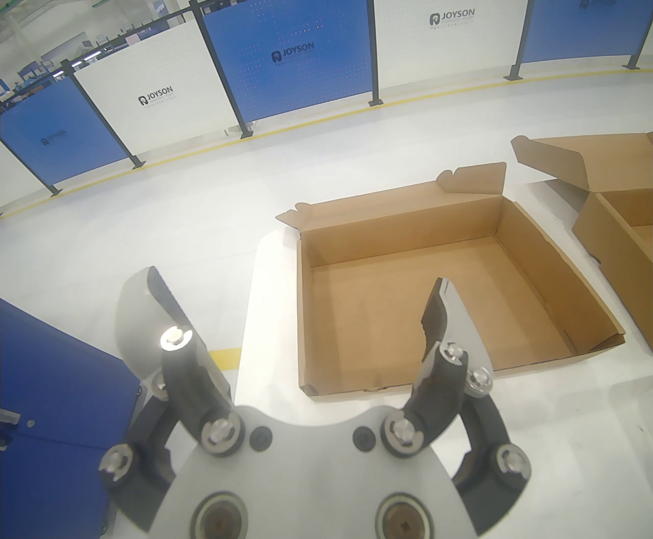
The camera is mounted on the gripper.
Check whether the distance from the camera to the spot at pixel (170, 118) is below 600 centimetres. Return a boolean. True
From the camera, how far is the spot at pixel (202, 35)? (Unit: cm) 223.7 centimetres.
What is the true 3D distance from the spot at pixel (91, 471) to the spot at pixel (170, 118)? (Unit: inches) 134.2 inches.
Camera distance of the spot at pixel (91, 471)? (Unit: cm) 85.5 centimetres.
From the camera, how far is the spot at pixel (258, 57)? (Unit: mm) 2407 millimetres.
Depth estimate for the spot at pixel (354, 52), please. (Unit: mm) 2399 millimetres.
